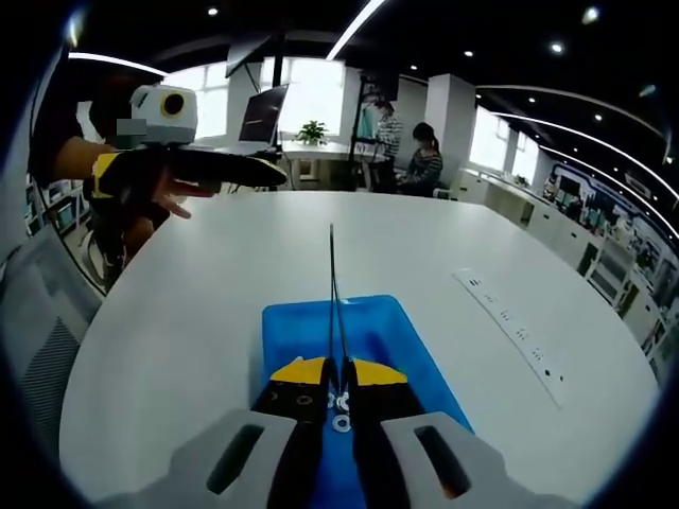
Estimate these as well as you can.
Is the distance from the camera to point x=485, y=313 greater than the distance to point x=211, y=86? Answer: no
